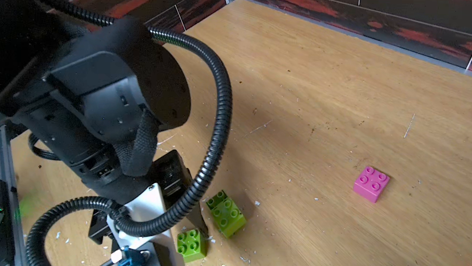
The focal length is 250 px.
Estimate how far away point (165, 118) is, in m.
0.16
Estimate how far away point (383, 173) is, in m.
0.34
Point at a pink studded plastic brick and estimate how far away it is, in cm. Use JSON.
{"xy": [370, 183], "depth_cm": 31.1}
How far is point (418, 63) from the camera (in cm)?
44.2
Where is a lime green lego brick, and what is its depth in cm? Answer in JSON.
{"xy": [190, 241], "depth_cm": 32.0}
